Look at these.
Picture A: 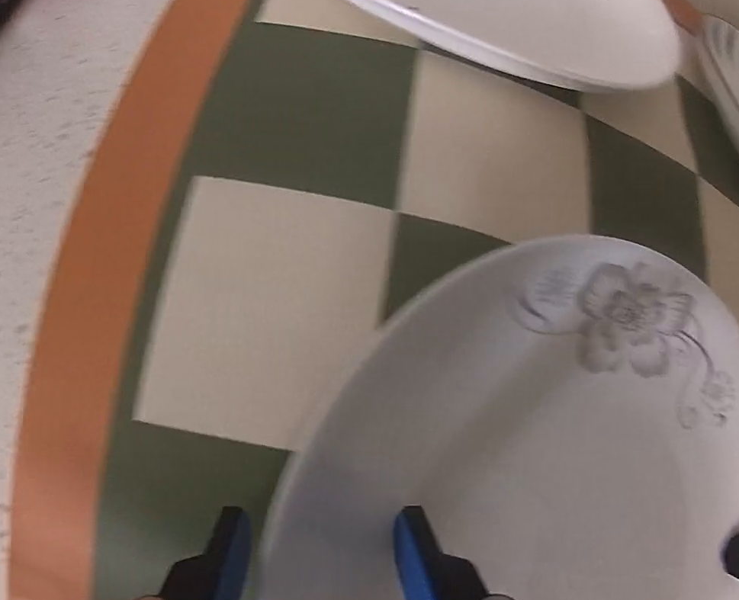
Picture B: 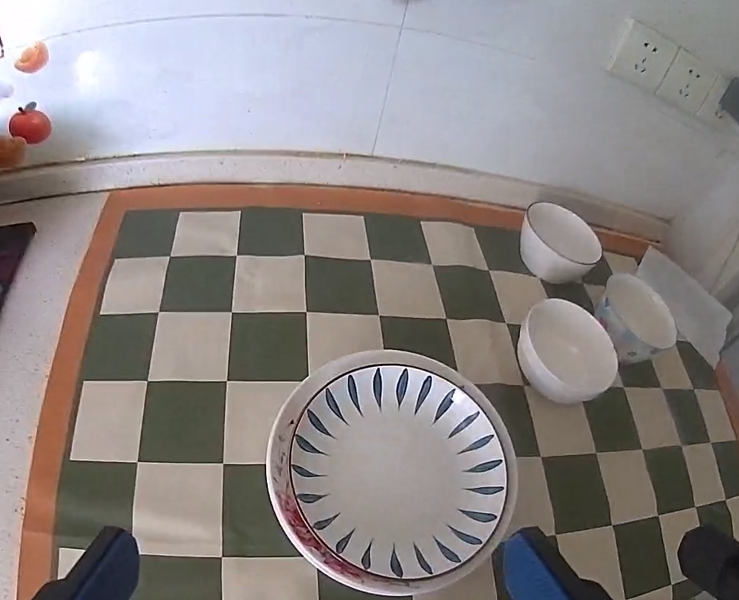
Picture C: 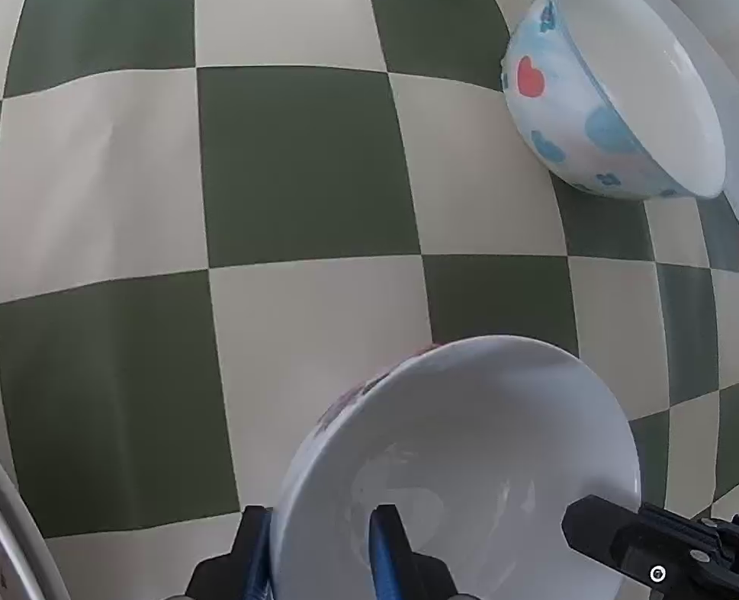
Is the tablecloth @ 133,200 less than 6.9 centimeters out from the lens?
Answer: Nope.
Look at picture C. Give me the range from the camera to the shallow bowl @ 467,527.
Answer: ~15 centimeters.
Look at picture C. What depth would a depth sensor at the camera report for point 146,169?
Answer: ~14 centimeters.
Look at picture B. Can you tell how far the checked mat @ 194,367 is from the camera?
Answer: ~42 centimeters.
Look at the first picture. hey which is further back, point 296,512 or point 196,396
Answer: Point 196,396.
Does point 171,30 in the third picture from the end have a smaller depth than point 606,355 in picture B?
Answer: Yep.
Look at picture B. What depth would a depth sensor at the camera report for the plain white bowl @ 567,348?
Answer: ~50 centimeters.
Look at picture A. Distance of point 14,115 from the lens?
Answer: ~14 centimeters.
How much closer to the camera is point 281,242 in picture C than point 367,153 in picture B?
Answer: 45 centimeters.
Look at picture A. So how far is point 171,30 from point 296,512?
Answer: ~19 centimeters.
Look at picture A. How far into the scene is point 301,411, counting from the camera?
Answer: ~13 centimeters.
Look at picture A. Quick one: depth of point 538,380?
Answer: ~14 centimeters.
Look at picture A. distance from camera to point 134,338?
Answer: ~13 centimeters.
